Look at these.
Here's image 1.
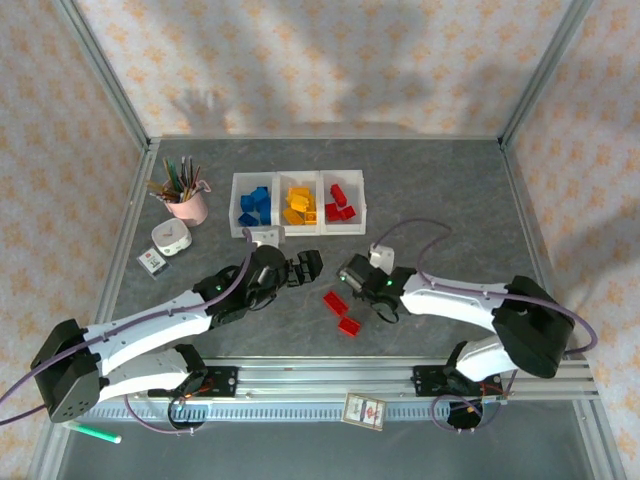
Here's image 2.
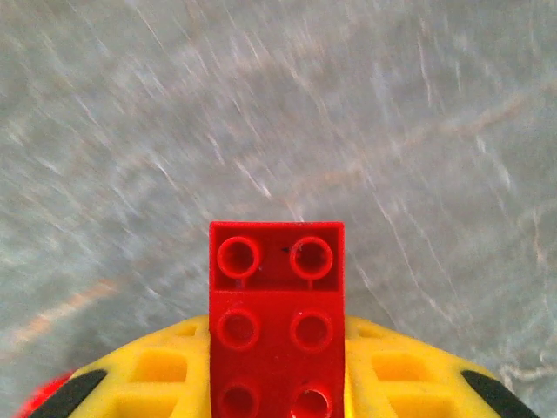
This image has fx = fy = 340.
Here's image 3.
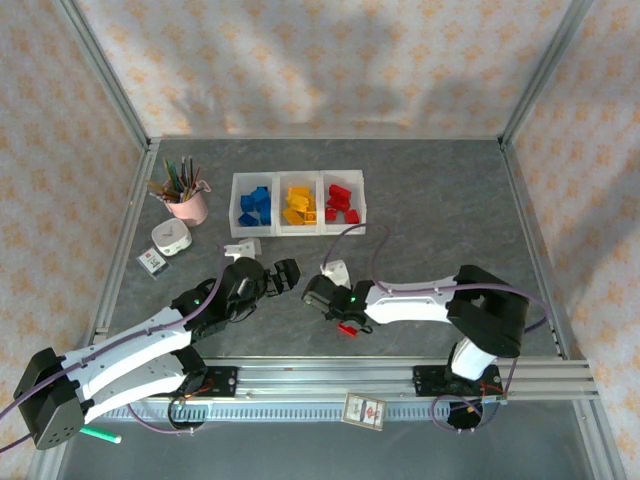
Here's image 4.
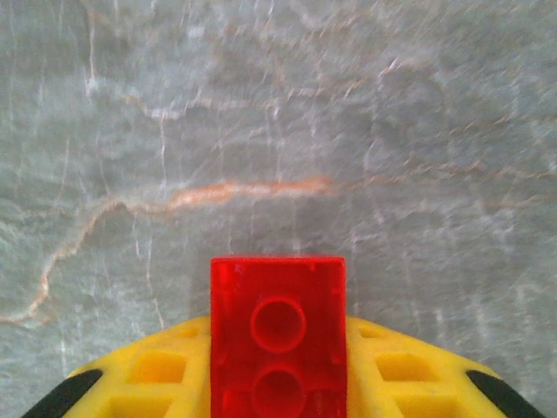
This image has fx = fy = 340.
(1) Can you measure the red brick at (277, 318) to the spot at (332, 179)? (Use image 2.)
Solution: 71 mm
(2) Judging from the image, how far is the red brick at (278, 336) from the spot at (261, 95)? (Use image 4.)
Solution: 78 mm
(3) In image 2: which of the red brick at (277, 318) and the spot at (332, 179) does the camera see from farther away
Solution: the spot at (332, 179)
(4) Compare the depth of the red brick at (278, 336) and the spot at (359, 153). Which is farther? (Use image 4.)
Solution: the spot at (359, 153)
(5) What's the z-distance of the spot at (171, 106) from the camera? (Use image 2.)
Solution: 146 mm
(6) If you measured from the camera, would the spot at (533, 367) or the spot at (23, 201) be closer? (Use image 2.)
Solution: the spot at (533, 367)
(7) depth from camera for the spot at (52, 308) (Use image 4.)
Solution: 107 mm
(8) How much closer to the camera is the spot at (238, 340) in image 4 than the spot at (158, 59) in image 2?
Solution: 71 mm
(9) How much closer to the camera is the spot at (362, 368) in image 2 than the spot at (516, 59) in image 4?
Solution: 53 mm
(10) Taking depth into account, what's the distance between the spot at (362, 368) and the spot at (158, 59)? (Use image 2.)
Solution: 145 mm
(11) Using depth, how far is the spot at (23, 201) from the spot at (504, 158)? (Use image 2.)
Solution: 202 mm
